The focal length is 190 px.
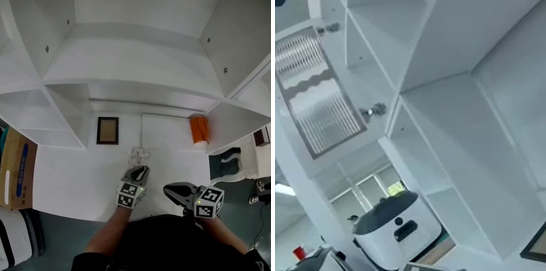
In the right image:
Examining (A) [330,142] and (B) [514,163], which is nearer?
(B) [514,163]

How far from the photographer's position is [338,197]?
5.69m

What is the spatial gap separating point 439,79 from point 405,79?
12.0 cm

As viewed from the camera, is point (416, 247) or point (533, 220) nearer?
point (533, 220)

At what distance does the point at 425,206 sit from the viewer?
124.9 cm

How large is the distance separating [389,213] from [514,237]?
90.5cm

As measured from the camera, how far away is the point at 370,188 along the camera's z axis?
5.96 m

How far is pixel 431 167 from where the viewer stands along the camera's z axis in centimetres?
72.0

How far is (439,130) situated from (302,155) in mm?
485

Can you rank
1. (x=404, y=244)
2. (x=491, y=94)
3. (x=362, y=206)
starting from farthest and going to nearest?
(x=362, y=206) > (x=404, y=244) > (x=491, y=94)

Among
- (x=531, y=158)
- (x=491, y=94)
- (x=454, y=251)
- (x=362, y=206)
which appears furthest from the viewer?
(x=362, y=206)

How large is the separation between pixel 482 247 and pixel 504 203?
18.1 cm

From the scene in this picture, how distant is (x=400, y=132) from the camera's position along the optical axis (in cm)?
72.6

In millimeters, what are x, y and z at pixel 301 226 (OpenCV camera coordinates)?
(-2738, 1955, 4266)

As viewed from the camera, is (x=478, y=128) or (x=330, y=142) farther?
(x=330, y=142)

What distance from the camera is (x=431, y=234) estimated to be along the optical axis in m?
1.15

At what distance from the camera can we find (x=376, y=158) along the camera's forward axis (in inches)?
242.09

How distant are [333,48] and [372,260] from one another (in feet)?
3.95

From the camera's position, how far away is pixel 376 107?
0.77 m

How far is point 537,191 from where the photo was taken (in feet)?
1.56

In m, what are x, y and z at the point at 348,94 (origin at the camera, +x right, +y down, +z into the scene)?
(-0.231, -0.158, 0.773)

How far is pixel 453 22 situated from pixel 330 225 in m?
1.88

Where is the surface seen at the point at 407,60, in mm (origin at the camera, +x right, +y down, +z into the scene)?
(-10, -142, 388)
